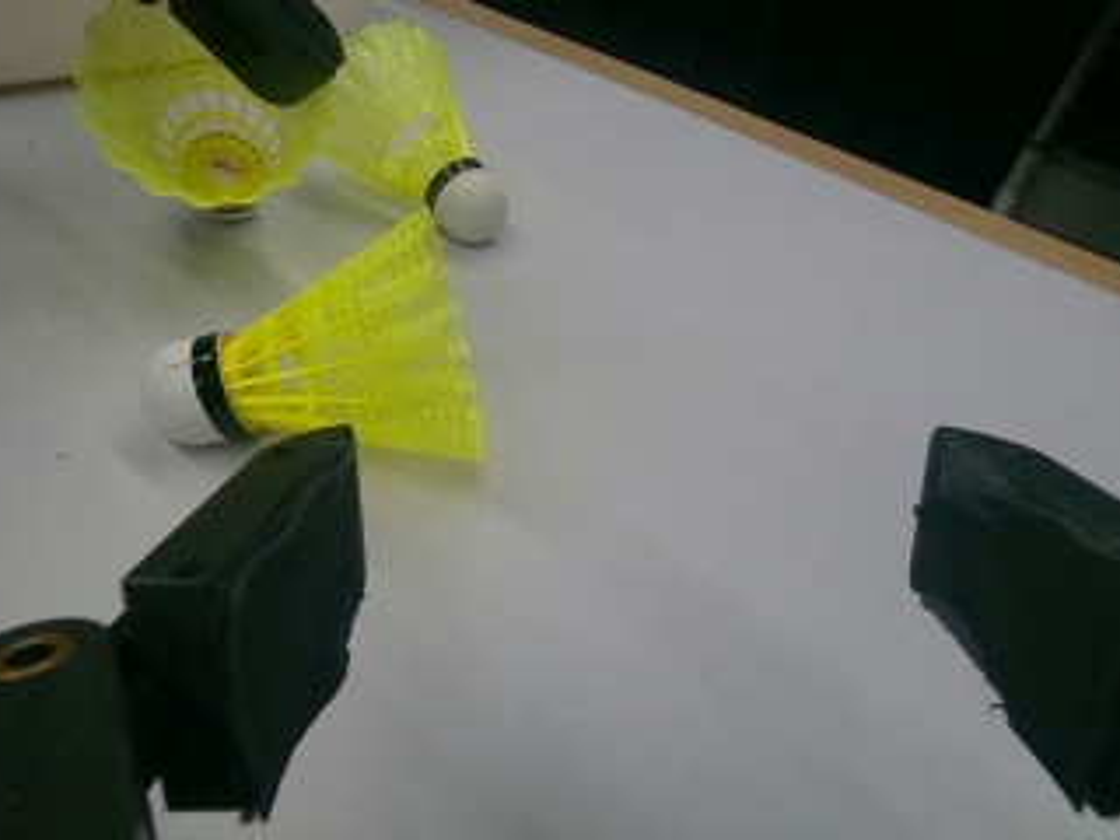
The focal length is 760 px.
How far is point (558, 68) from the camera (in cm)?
46.2
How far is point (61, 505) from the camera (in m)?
0.174
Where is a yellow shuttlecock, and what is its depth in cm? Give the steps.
Pixel: (397, 138)
Endpoints: (346, 166), (459, 119)
Size in the image = √((459 - 346)² + (166 - 119)²) = 122 px
Physical size ≈ 4.8 cm
Distance = focal length × physical size / size in the image = 760 × 4.8 / 122 = 29.9 cm
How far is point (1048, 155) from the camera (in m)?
1.427
